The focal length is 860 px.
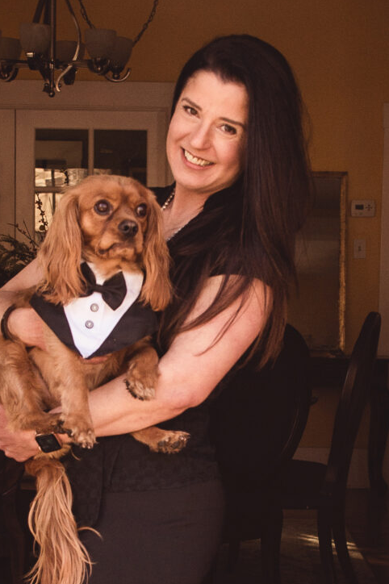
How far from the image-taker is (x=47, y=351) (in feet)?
4.88

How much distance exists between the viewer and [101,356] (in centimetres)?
145

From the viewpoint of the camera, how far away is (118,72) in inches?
175

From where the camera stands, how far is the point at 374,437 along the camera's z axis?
535 cm

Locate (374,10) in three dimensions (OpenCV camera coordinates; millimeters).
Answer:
(1169, -1823, 5596)

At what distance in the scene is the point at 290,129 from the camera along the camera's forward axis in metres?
1.39

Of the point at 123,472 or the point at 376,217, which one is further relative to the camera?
the point at 376,217

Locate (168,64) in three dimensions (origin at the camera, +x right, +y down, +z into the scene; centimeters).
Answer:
(-17, -147, 557)

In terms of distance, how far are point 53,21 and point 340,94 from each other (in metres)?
2.42

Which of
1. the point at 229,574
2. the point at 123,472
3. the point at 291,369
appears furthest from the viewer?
the point at 229,574

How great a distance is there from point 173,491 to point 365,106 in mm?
4702

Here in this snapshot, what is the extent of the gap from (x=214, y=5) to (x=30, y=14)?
1.19 metres

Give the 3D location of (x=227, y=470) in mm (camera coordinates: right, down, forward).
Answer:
(117, 640, 3077)

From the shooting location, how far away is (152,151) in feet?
18.4

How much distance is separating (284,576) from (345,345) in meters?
2.11

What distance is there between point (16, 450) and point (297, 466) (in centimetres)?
237

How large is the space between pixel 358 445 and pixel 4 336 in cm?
447

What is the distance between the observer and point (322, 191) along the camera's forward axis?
563cm

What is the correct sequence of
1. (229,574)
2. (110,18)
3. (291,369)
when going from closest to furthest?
(291,369) → (229,574) → (110,18)

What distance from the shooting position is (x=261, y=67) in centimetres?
138

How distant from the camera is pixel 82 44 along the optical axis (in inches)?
162

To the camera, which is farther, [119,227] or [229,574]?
[229,574]

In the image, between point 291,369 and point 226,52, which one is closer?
point 226,52
